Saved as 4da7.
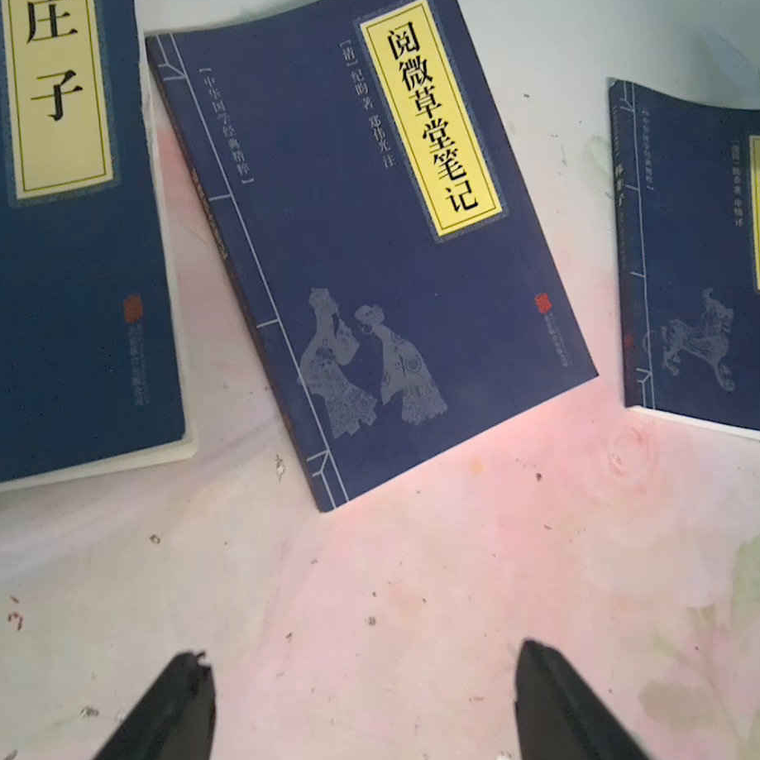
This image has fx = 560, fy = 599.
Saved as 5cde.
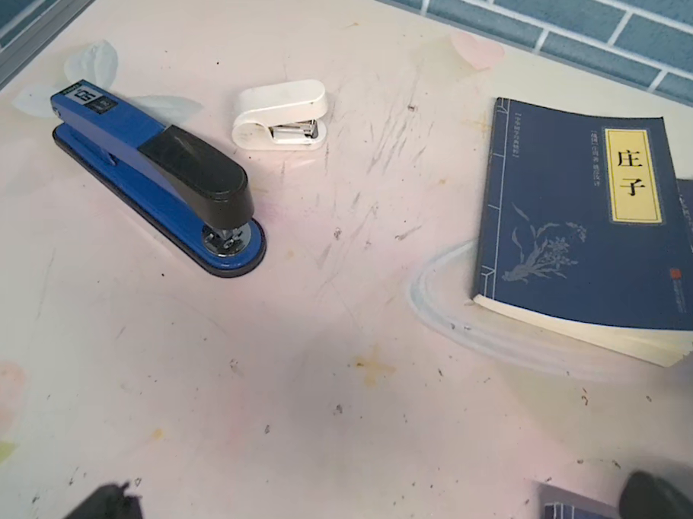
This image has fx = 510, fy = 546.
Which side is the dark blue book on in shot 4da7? Right
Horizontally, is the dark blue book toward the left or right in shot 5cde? Right
